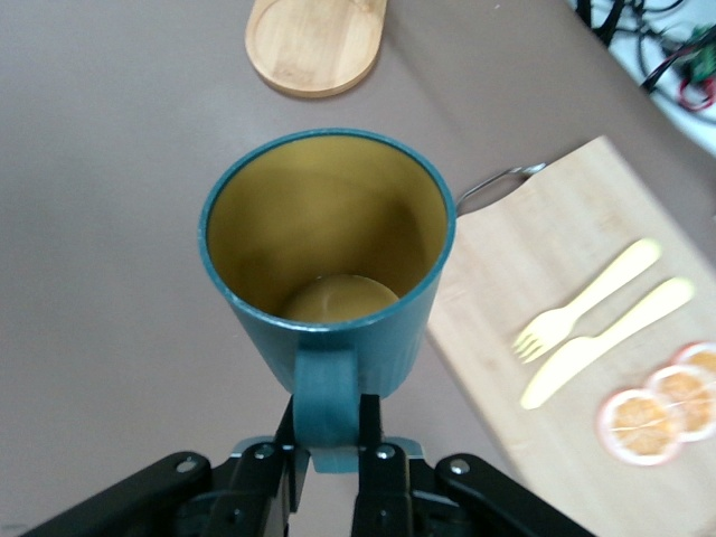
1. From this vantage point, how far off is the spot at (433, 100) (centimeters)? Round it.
The depth is 43 cm.
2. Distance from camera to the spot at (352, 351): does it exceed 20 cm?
Nope
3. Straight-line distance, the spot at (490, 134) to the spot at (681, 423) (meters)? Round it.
0.30 m or so.
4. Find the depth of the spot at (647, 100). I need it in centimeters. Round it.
It's 44 cm away.
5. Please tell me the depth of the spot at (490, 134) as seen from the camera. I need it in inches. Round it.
Looks like 17 in.
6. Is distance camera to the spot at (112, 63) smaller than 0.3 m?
Nope
